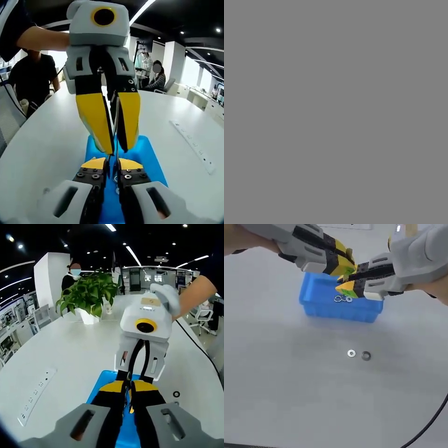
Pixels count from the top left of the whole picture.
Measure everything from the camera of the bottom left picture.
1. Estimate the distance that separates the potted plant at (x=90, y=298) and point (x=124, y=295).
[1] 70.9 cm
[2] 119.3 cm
2
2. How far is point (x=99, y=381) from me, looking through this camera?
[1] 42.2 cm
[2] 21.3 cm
2
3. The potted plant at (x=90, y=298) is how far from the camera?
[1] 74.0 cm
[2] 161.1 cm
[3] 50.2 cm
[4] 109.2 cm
3
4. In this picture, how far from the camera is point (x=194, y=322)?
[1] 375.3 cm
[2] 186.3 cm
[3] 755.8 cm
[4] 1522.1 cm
2
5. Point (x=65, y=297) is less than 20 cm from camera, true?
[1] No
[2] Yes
1
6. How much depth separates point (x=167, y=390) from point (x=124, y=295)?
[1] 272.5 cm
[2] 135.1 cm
2
